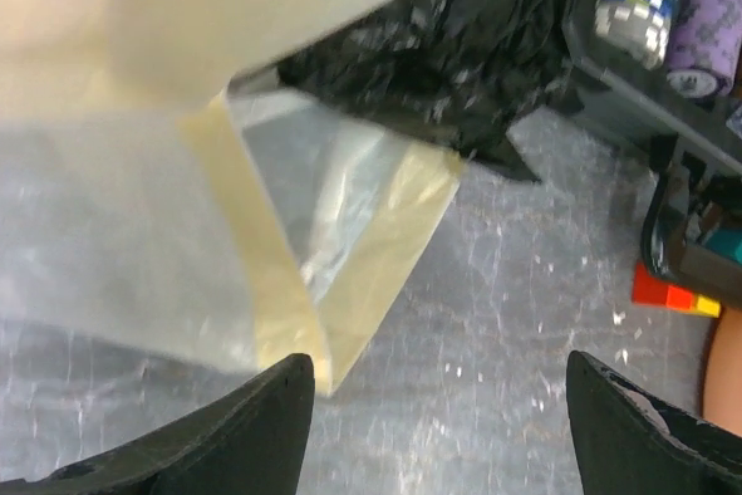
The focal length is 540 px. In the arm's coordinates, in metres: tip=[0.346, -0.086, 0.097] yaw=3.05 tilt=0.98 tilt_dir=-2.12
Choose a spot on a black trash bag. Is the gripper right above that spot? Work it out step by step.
Black trash bag: pixel (431, 53)
Spot straight below the gripper: (337, 342)
Error right in the image ≈ 0.020 m
Error up in the image ≈ 0.101 m
Image right, in the arm's axes = (cos(yaw), sin(yaw)) = (cos(3.05), sin(3.05)) = (-0.996, 0.091)
Image up, in the arm's axes = (-sin(yaw), cos(yaw)) = (-0.091, -0.996)
Move = error right * image right + error up * image up = 0.020 * (-0.996, 0.091) + 0.101 * (-0.091, -0.996) = (-0.029, -0.099) m
New position = tip + move = (0.346, -0.086) + (-0.029, -0.099) = (0.317, -0.185) m
Distance to move = sqrt((-0.029)^2 + (-0.099)^2) = 0.103 m
Lined up (within 0.02 m)? 0.103 >= 0.02, so no
